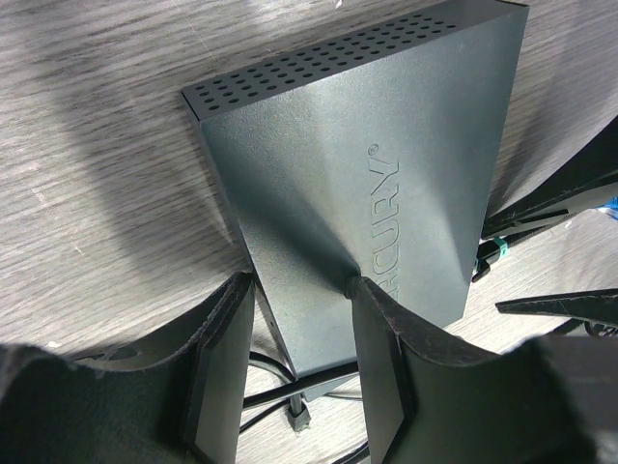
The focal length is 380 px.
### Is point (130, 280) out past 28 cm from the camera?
no

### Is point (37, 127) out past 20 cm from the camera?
no

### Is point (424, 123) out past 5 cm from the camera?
yes

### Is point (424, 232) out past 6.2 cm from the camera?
yes

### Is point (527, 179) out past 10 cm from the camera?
yes

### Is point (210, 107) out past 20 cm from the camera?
no

